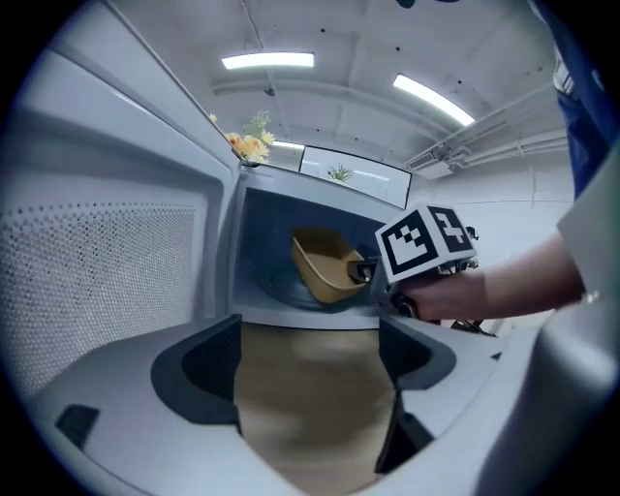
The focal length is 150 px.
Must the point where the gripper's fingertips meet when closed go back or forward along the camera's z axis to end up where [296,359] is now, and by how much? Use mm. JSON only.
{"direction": "forward", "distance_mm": 72}

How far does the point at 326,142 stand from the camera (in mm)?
3559

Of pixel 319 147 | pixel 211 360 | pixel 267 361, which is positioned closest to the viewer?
pixel 211 360

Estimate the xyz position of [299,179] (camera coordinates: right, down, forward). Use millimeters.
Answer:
(-15, -88, 180)

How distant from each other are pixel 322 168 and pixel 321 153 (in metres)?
0.163

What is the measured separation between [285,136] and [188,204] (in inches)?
184.70

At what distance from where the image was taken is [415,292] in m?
0.149

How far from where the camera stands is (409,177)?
1.317 m

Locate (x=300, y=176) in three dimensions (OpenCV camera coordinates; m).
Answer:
(-0.014, -0.092, 0.180)

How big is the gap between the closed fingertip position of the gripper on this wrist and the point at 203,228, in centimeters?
13.3

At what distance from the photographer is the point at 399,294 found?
159 millimetres

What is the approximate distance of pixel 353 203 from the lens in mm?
200

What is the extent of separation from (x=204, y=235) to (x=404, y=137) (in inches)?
166.45

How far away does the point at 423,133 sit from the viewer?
2106 millimetres

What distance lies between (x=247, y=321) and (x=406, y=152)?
475.6 centimetres

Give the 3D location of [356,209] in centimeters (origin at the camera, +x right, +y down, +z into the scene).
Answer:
(6.6, -5.4, 20.3)

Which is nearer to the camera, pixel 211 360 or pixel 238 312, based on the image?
pixel 211 360

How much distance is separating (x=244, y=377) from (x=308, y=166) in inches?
61.77

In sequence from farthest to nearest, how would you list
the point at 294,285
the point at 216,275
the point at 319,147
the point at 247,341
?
the point at 319,147 > the point at 294,285 > the point at 247,341 > the point at 216,275

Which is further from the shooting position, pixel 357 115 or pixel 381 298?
pixel 357 115

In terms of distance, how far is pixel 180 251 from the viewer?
0.308 ft

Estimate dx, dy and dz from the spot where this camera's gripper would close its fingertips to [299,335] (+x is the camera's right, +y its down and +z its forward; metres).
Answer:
(-0.028, 0.102, 0.123)

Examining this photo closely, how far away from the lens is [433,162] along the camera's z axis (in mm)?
2391

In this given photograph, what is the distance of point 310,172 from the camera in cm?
137.0

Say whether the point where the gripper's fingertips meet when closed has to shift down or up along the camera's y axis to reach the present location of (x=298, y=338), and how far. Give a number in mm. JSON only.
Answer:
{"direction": "down", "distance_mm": 103}

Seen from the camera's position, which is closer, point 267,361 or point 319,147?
point 267,361

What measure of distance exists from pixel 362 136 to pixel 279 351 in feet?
14.426
